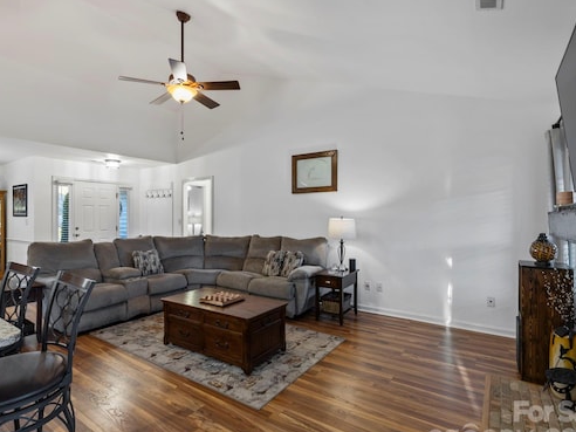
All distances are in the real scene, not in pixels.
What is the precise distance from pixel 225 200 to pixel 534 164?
4344mm

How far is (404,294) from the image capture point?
4551 millimetres

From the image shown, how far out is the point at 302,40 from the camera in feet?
10.6

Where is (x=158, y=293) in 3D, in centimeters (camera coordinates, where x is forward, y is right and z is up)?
(447, -170, -101)

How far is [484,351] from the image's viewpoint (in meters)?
3.49

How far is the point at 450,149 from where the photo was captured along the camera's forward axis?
428 centimetres

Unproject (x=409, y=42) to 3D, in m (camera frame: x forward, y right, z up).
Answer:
(2.82, 0.92, 1.34)

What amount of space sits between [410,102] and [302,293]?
270 centimetres

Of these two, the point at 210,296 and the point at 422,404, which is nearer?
the point at 422,404

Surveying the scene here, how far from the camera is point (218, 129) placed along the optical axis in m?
6.30

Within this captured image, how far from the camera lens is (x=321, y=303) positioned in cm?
452

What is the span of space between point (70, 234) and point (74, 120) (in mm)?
2337

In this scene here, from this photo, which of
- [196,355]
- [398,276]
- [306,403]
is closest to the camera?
[306,403]

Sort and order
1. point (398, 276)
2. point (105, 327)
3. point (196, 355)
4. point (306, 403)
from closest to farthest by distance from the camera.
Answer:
point (306, 403)
point (196, 355)
point (105, 327)
point (398, 276)

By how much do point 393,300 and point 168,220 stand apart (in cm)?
474

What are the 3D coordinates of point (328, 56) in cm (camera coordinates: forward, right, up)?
(356, 39, 158)

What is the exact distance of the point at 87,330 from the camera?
3699 mm

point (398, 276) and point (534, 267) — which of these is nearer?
point (534, 267)

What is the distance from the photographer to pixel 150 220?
24.6ft

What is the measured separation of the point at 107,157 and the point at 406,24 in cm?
521

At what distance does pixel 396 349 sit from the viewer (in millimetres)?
3498

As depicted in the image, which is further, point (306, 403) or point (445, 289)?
point (445, 289)

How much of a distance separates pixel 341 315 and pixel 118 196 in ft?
18.1
